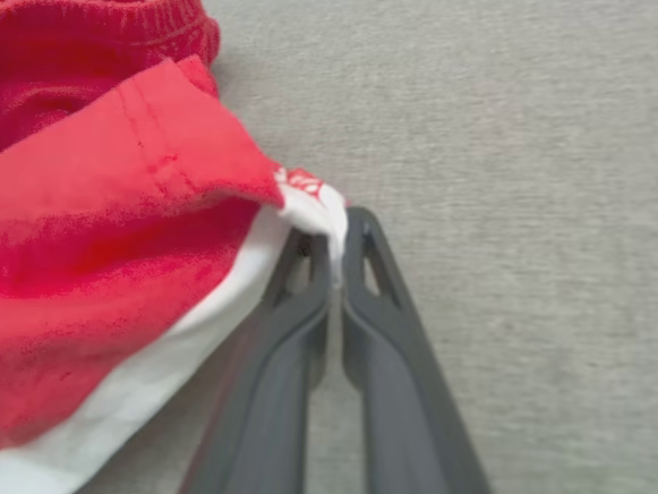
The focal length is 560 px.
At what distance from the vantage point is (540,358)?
12.9cm

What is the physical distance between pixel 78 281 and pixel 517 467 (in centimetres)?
10.2

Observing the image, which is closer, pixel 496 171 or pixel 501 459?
pixel 501 459

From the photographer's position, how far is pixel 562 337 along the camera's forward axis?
0.131 meters

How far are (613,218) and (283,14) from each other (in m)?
0.196

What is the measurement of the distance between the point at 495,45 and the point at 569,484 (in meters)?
0.155

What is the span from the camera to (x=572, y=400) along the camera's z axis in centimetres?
12.2

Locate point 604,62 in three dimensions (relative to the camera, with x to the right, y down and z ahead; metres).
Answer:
(0.094, -0.063, 0.183)

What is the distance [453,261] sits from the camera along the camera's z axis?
0.495 feet

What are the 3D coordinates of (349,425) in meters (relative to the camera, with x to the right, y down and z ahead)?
(0.005, 0.041, 0.133)

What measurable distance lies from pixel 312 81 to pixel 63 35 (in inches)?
3.61

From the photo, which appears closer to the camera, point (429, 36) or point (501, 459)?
point (501, 459)

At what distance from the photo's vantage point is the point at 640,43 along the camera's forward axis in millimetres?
184

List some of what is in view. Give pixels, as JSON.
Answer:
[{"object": "white hem", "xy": [312, 203]}]

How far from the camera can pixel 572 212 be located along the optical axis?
0.490ft

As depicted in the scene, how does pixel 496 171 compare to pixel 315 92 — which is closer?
pixel 496 171

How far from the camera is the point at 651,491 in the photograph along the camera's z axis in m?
0.109

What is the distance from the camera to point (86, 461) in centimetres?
12.6
